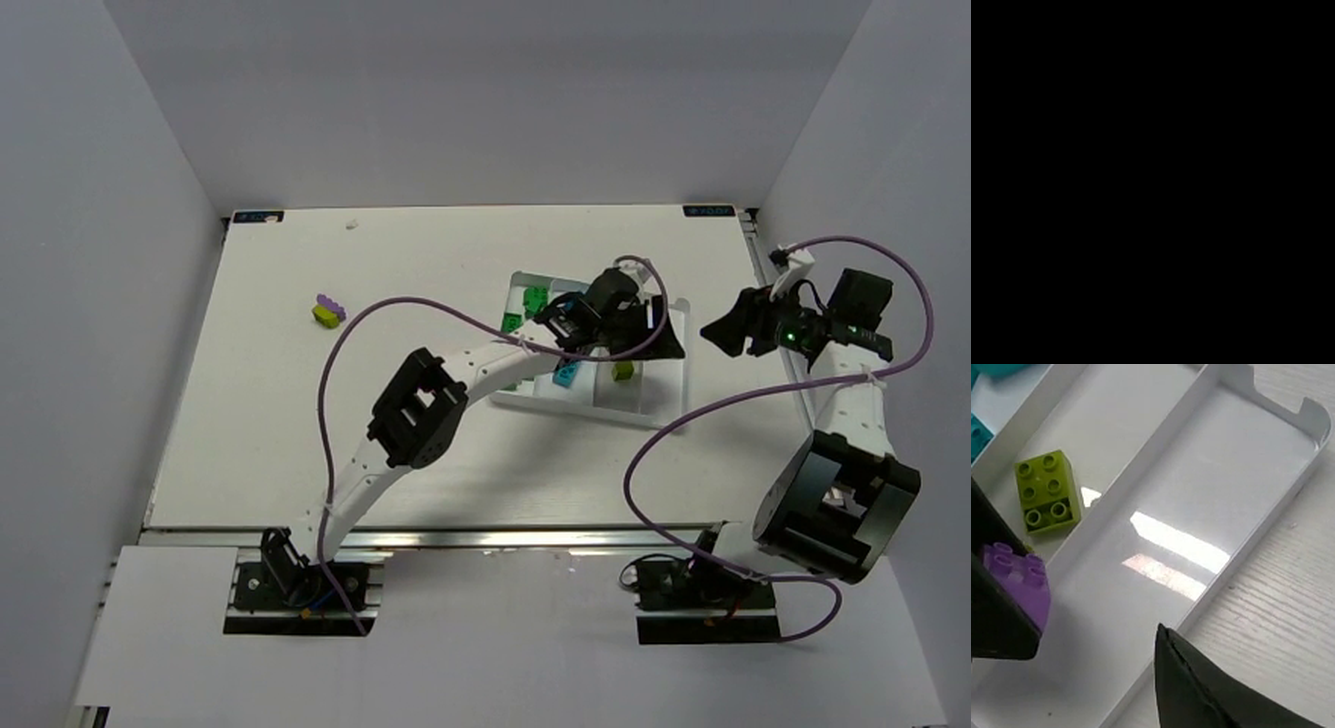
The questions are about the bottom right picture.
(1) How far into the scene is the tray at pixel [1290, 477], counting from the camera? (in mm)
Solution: It's about 323 millimetres away.
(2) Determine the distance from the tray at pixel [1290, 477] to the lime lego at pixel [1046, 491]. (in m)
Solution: I'd say 0.142 metres.
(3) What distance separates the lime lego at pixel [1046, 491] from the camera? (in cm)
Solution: 32.3 centimetres from the camera.
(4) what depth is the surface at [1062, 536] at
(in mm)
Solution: Approximately 332 millimetres.
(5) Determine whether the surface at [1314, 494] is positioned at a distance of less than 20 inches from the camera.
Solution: Yep
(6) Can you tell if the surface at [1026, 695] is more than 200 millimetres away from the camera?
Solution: Yep
